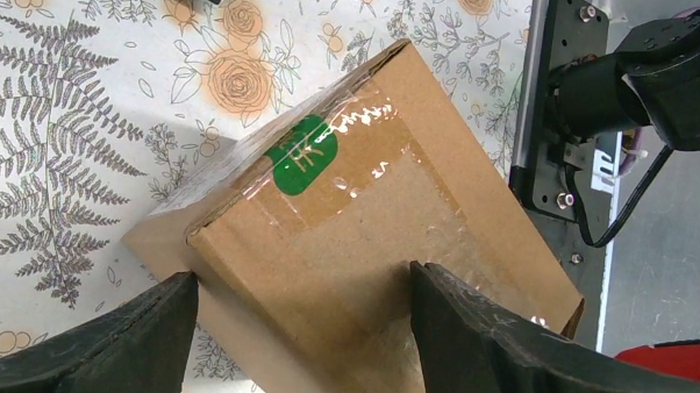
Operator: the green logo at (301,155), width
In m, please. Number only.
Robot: 0.014
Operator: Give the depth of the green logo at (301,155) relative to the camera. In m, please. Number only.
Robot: 0.134
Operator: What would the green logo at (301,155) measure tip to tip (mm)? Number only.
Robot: 22
